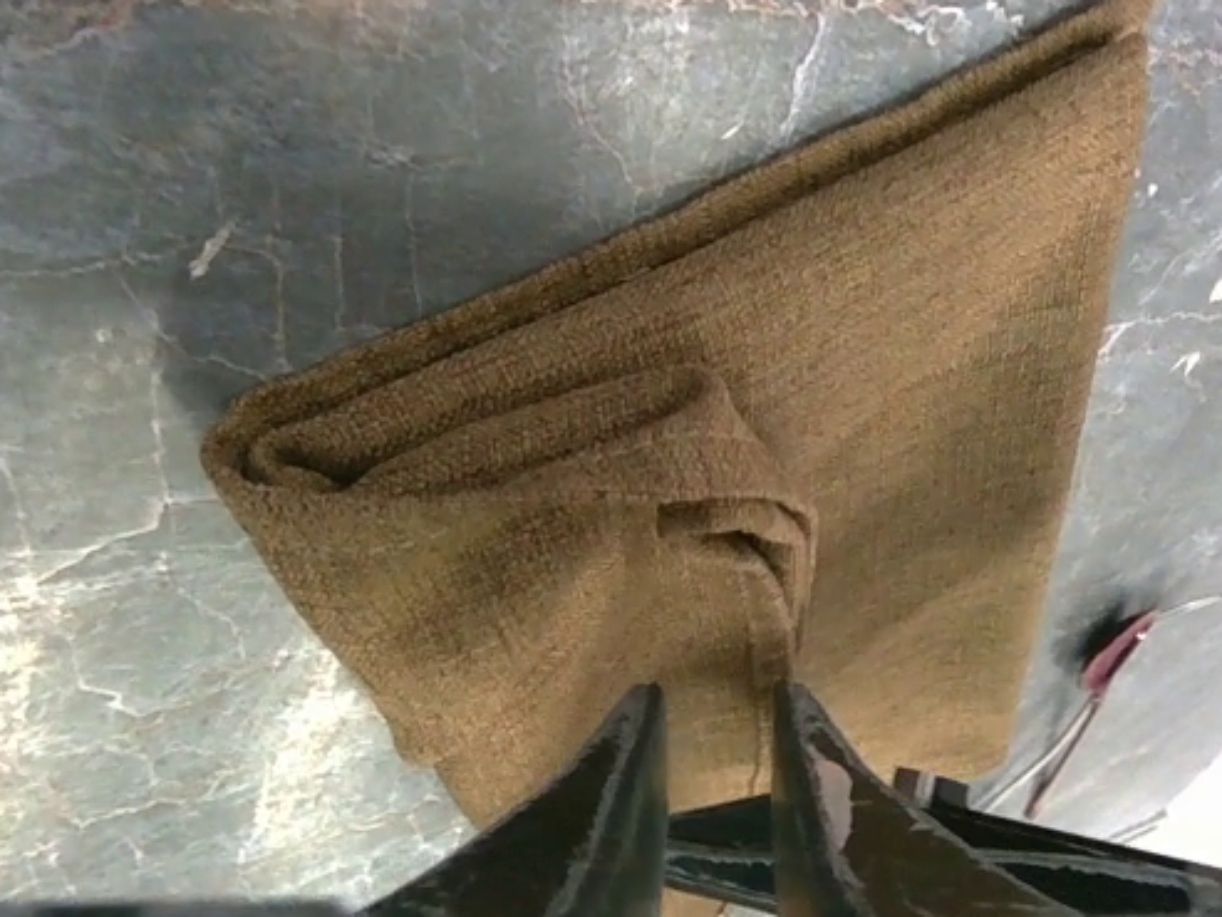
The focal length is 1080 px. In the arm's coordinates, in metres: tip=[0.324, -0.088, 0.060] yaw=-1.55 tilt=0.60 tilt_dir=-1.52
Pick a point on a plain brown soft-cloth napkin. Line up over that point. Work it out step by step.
Plain brown soft-cloth napkin: pixel (685, 472)
Going straight down, the gripper lands at: (595, 547)
Offset right in the image ~ 0.016 m
Offset up in the image ~ 0.009 m
Image right, in the arm's axes = (cos(yaw), sin(yaw)) = (cos(-1.55), sin(-1.55)) = (0.021, -1.000)
Image up, in the arm's axes = (-sin(yaw), cos(yaw)) = (1.000, 0.021)
Move = offset right * image right + offset up * image up = 0.016 * (0.021, -1.000) + 0.009 * (1.000, 0.021) = (0.009, -0.016) m
Goal = tip + move = (0.324, -0.088) + (0.009, -0.016) = (0.333, -0.104) m
Length of the move = sqrt(0.009**2 + (-0.016)**2) = 0.018 m
Already lined up (within 0.02 m)? 0.018 < 0.02, so yes
